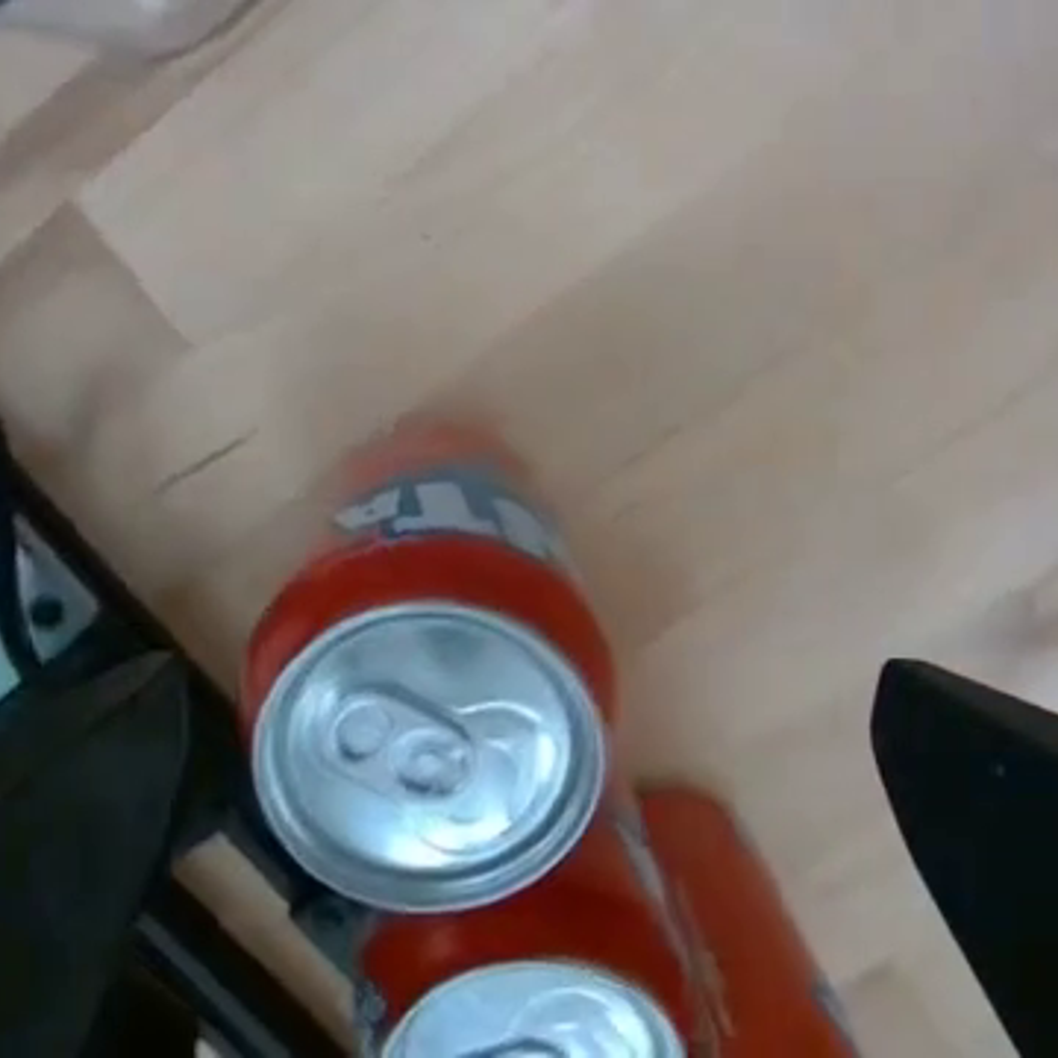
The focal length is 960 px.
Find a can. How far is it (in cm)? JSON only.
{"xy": [427, 674], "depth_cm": 14.2}
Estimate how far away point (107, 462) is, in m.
0.267
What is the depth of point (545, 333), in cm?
25.3
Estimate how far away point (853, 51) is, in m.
0.229
